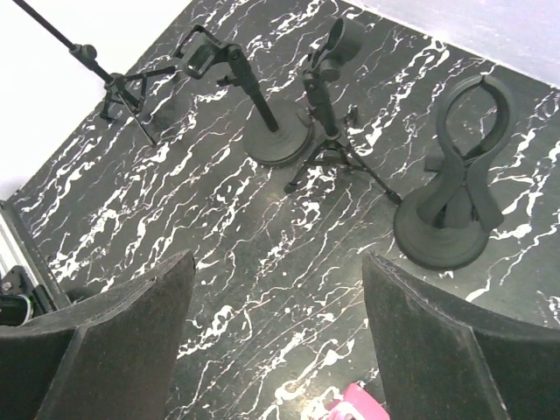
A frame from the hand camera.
**Judge whether the spot at pixel (88, 375) lies more than 1in away from the camera.
[A] No
[B] Yes**
B

**In this picture, how far from the camera is the spot at pixel (279, 79)?
[A] 10.8in
[B] 49.1in
[C] 104.7in
[D] 23.1in**
D

**Please report the distance between the lens and the spot at pixel (169, 144).
[A] 40.8in
[B] 14.6in
[C] 24.4in**
C

**The spot at pixel (86, 273) is further than the spot at pixel (521, 254) by how much?
[A] 13.0in
[B] 2.8in
[C] 7.8in
[D] 4.7in**
C

**what is distance of the spot at pixel (367, 156) to the camera
[A] 4.4in
[B] 9.2in
[C] 2.1in
[D] 19.3in**
D

**Checking: how far is the spot at pixel (307, 91) from my camera right now?
[A] 24.4in
[B] 13.2in**
B

